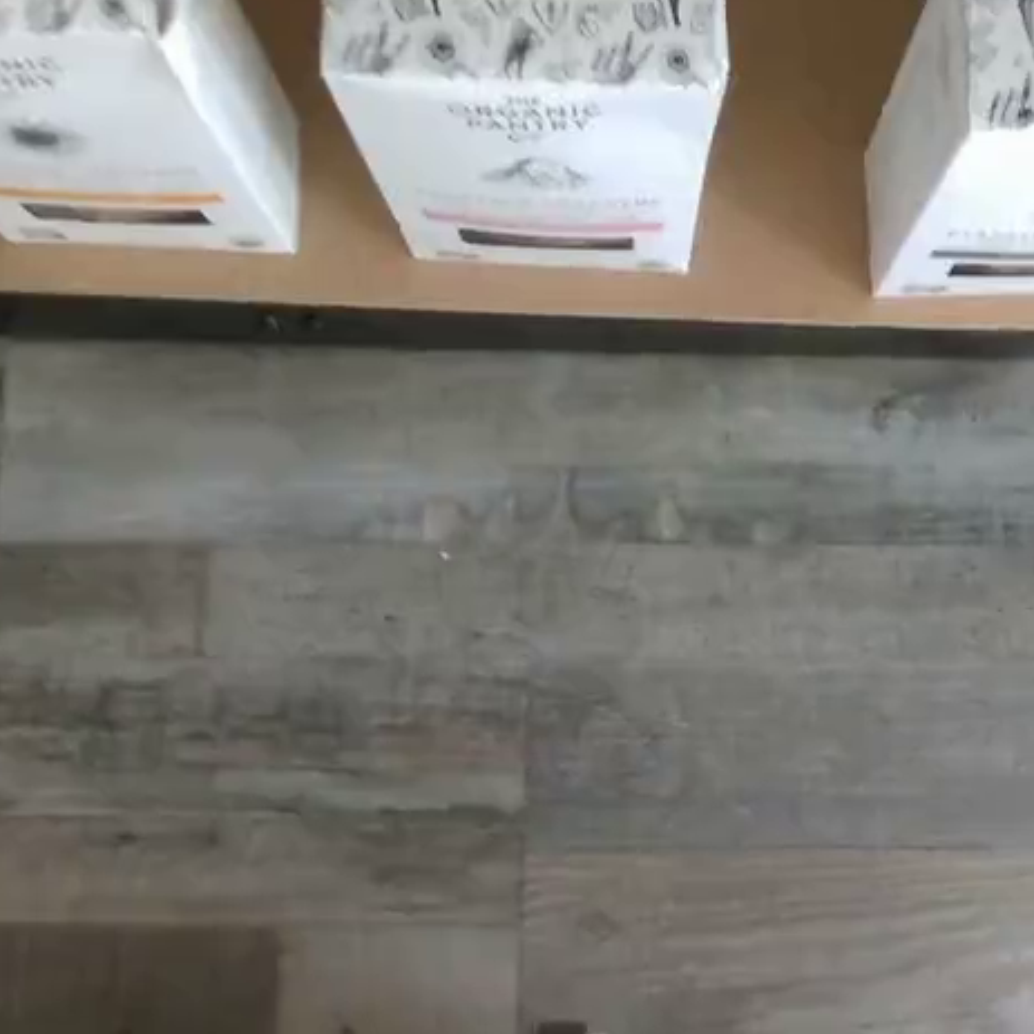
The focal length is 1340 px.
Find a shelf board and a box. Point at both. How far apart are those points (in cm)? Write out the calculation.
Shelf board: pixel (818, 45), depth ≈ 60.6 cm
Box: pixel (530, 112), depth ≈ 42.8 cm
Difference across the image ≈ 13.7 cm
Depth difference = 60.6 − 42.8 = 17.8 cm
Total distance = √(difference across the image² + depth difference²) = √(13.7² + 17.8²) = 22.5 cm
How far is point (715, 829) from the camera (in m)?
0.623
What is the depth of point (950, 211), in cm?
48.3
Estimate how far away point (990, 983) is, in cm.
62.1
